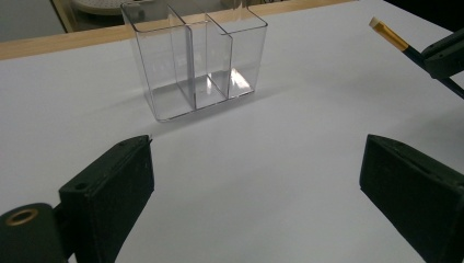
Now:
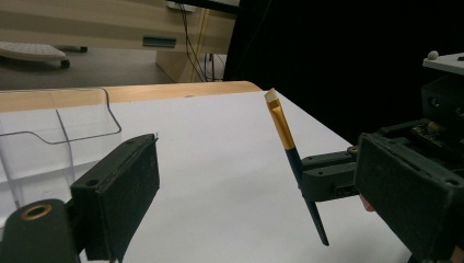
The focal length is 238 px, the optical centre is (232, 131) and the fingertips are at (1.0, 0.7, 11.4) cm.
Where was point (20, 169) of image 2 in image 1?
[197, 68]
